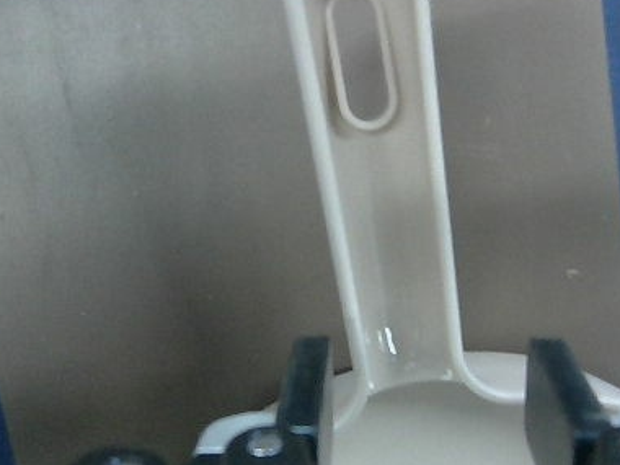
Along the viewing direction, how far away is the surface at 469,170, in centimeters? 25.8 cm
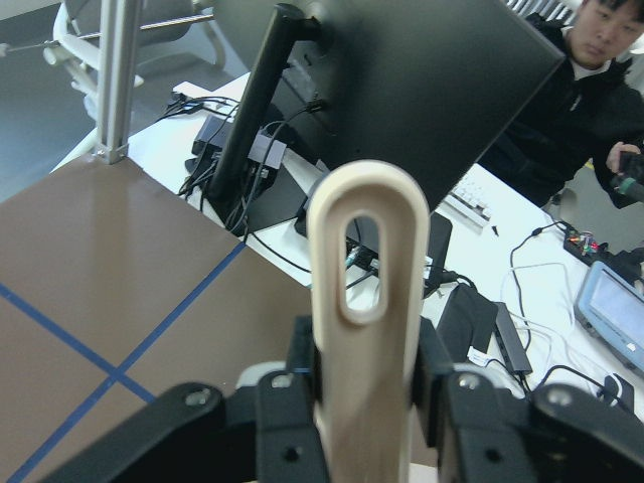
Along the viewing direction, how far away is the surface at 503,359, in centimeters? 74.6 cm
